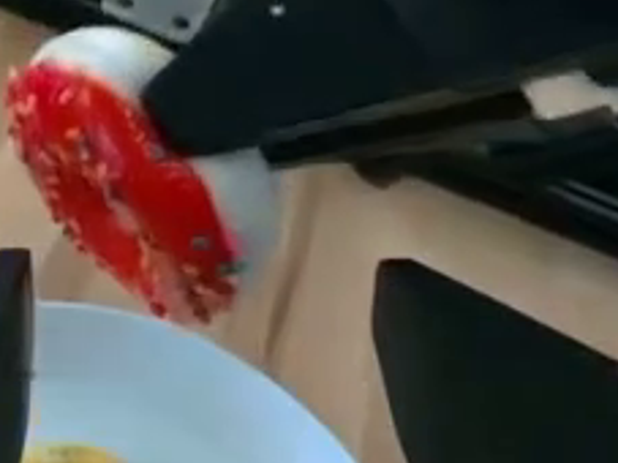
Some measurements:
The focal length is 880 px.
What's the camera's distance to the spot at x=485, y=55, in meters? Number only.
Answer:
0.126
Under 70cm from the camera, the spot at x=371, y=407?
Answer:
Yes.
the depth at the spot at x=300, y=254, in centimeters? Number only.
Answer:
40.1
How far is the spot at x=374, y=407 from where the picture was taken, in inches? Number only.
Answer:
13.8
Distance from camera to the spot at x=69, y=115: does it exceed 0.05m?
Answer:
Yes.
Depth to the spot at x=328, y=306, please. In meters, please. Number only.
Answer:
0.382
